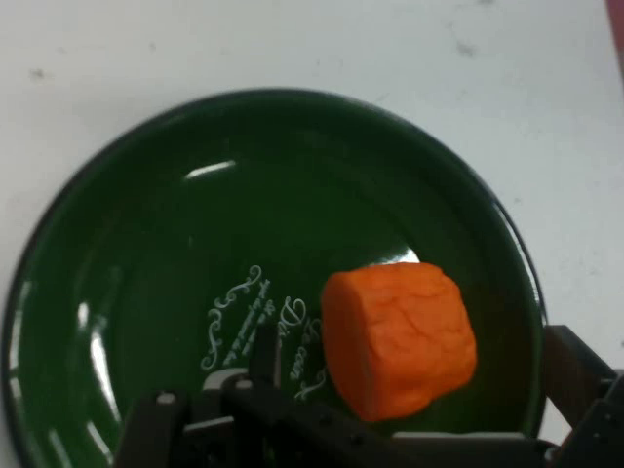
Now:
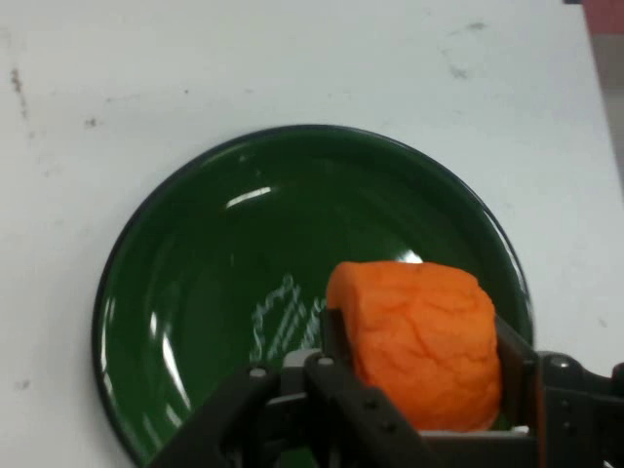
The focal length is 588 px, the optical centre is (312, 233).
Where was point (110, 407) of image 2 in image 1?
[14, 414]
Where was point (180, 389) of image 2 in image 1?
[109, 397]
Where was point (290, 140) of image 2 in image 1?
[265, 105]
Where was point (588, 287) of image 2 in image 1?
[606, 298]
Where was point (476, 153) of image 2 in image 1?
[481, 138]
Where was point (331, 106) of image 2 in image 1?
[316, 75]
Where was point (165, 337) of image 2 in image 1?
[96, 334]
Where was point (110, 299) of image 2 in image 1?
[28, 281]
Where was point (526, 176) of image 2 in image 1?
[537, 168]
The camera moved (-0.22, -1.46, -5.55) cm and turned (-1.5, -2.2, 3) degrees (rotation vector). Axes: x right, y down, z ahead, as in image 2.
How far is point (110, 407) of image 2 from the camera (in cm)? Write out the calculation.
In image 1: (14, 414)
Lens distortion: small
With the camera's turn undone = (14, 414) rotated by (1.5, 2.2, -3) degrees = (53, 409)
Disparity in x = 53 - 110 = -57 px
Pixels from centre = 53 - 312 = -259 px
Depth = (focal length * move right - pixels from centre * move ahead) / disparity = (588 * (-0.22) - (-259) * (-5.55)) / (-57) = (-129.36 - 1437.45) / (-57) = -1566.81 / (-57) = 27.5 cm
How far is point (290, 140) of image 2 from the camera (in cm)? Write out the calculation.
In image 1: (265, 105)
Lens distortion: small
With the camera's turn undone = (265, 105) rotated by (1.5, 2.2, -3) degrees = (280, 91)
Disparity in y = 91 - 140 = -49 px
Pixels from centre = 91 - 233 = -142 px
Depth = (focal length * move down - pixels from centre * move ahead) / disparity = (588 * (-1.46) - (-142) * (-5.55)) / (-49) = (-858.48 - 788.1) / (-49) = -1646.58 / (-49) = 33.6 cm
